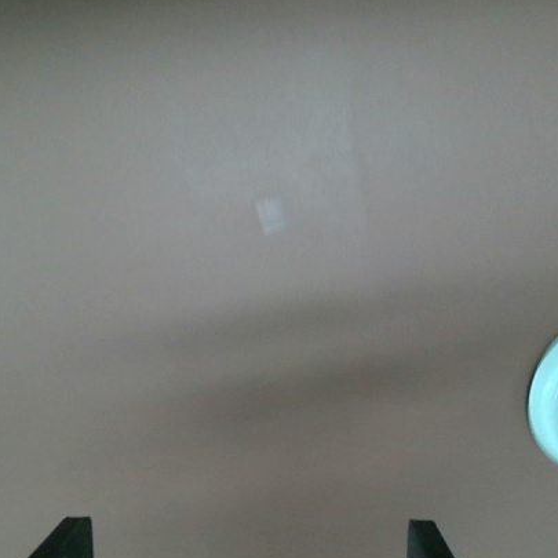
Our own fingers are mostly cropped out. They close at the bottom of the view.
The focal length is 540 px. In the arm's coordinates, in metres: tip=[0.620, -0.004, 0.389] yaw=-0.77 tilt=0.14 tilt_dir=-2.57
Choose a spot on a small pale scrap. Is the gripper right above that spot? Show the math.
Small pale scrap: at (270, 210)
Spot straight below the gripper: (287, 305)
Offset right in the image ~ -0.015 m
Offset up in the image ~ 0.096 m
Image right, in the arm's axes = (cos(yaw), sin(yaw)) = (cos(-0.77), sin(-0.77)) = (0.718, -0.696)
Image up, in the arm's axes = (-sin(yaw), cos(yaw)) = (0.696, 0.718)
Move = offset right * image right + offset up * image up = -0.015 * (0.718, -0.696) + 0.096 * (0.696, 0.718) = (0.056, 0.079) m
Goal = tip + move = (0.620, -0.004) + (0.056, 0.079) = (0.676, 0.075) m
Distance to move = sqrt(0.056**2 + 0.079**2) = 0.097 m
Lined up (within 0.02 m)? 0.097 >= 0.02, so no
